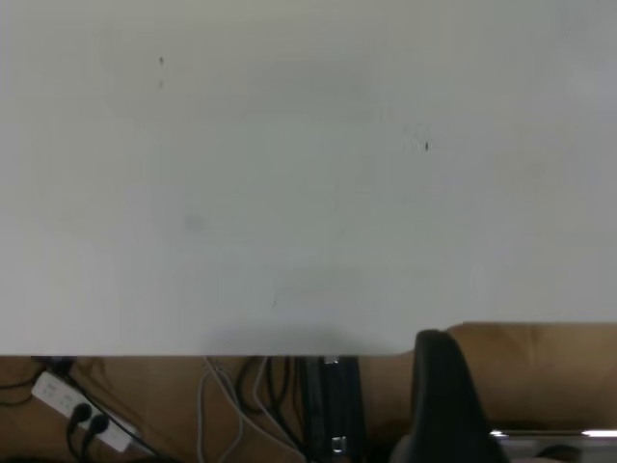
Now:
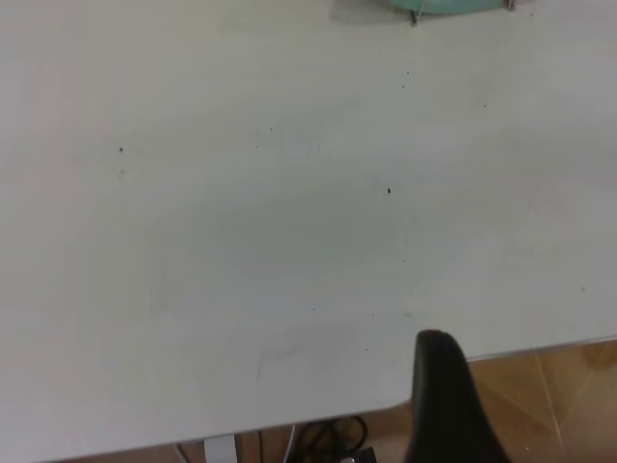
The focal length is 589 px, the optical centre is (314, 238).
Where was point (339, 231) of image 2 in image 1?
[372, 180]
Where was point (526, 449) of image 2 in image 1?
[497, 363]
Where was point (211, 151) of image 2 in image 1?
[255, 74]
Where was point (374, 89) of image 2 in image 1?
[432, 30]
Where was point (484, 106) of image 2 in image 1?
[542, 68]
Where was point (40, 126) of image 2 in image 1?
[82, 18]
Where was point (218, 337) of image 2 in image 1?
[241, 265]
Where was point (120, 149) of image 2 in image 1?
[163, 59]
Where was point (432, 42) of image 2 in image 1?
out of view
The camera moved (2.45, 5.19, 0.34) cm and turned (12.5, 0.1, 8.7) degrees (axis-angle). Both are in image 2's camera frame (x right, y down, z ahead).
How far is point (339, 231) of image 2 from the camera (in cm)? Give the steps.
In image 1: (372, 180)
Lens distortion: small
With the camera's turn undone = (372, 180) rotated by (-12.5, -0.1, -8.7) degrees = (371, 300)
Shift in y = 300 - 231 = 69 px
Pixels from centre = 300 - 238 = 62 px
Depth = (focal length * move down - pixels from centre * move ahead) / shift = (589 * 5.19 - 62 * 0.34) / 69 = (3056.91 - 21.08) / 69 = 3035.83 / 69 = 44.0 cm
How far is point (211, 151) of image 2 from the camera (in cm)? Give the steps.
In image 1: (255, 74)
Lens distortion: small
With the camera's turn undone = (255, 74) rotated by (-12.5, -0.1, -8.7) degrees = (242, 216)
Shift in y = 216 - 151 = 65 px
Pixels from centre = 216 - 238 = -22 px
Depth = (focal length * move down - pixels from centre * move ahead) / shift = (589 * 5.19 - (-22) * 0.34) / 65 = (3056.91 - (-7.48)) / 65 = 3064.39 / 65 = 47.1 cm
